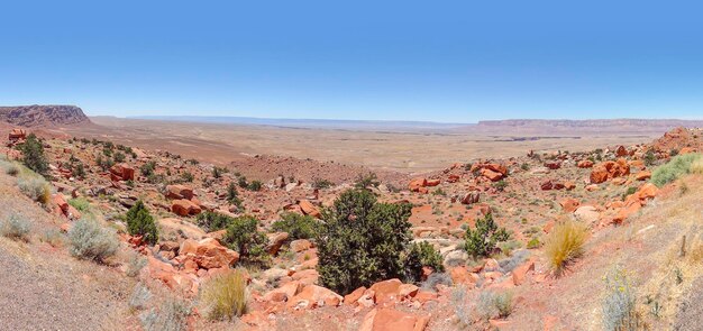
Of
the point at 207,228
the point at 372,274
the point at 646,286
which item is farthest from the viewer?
the point at 207,228

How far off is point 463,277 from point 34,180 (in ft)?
38.4

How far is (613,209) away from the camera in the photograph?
37.1 feet

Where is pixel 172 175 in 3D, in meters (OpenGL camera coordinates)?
(-14.70, -0.83, -33.69)

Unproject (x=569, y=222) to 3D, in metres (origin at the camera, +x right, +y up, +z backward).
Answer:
(4.00, -1.05, -7.51)

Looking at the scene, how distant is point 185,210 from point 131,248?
38.4 feet

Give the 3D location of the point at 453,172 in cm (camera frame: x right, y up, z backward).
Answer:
(1038, -69, -4191)

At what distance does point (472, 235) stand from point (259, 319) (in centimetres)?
738

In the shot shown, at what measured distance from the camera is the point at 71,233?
8109mm

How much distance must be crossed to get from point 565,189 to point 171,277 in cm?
2571

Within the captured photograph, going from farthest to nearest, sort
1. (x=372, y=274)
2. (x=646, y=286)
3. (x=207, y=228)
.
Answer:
(x=207, y=228) → (x=372, y=274) → (x=646, y=286)

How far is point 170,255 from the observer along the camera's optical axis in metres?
12.1

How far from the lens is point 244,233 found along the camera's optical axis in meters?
14.1

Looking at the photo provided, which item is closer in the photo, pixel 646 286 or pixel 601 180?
pixel 646 286

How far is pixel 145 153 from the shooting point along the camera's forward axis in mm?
40781

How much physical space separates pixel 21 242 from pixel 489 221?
1236 centimetres

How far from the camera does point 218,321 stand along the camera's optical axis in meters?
7.25

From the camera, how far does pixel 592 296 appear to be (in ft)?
18.0

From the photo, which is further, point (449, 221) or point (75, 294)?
point (449, 221)

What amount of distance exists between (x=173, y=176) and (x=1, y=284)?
2919cm

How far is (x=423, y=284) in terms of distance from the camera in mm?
9547

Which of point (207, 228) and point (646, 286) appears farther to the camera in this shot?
point (207, 228)

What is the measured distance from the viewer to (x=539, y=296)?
6340mm
